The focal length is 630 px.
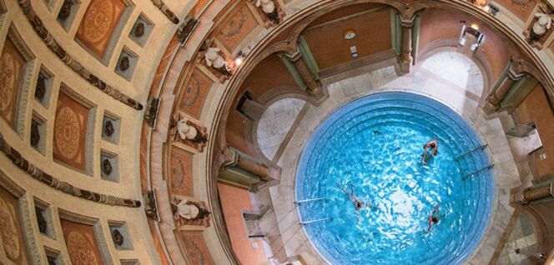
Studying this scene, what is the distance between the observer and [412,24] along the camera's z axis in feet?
69.8

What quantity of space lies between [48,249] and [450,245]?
15424mm

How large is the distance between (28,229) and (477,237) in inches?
641

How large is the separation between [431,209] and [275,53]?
8.50m

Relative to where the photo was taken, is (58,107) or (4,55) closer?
(4,55)

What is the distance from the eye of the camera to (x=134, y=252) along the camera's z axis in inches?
640

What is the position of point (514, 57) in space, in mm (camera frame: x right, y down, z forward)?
(7396, -2327, 19562)

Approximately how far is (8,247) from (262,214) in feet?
45.2

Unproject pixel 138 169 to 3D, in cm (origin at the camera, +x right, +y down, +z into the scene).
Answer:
(-373, 100, 1686)

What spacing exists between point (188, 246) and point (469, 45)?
12.8 m

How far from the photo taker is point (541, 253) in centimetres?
2153

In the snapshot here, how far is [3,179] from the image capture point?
12.0 m

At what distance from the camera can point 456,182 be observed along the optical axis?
23.9 m

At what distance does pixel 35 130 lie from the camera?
1396cm

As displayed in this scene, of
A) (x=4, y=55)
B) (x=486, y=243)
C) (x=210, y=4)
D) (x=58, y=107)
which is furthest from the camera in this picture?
(x=486, y=243)

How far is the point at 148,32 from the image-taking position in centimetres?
1738

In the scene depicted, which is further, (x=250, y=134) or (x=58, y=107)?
(x=250, y=134)

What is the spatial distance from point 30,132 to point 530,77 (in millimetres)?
14935

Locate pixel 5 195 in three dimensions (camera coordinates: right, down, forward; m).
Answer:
(-5.30, 1.23, 12.25)

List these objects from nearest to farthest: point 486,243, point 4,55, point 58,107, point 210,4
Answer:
point 4,55 → point 58,107 → point 210,4 → point 486,243

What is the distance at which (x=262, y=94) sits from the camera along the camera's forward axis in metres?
24.2

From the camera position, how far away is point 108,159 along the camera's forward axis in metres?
16.6

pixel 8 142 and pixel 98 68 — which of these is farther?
pixel 98 68
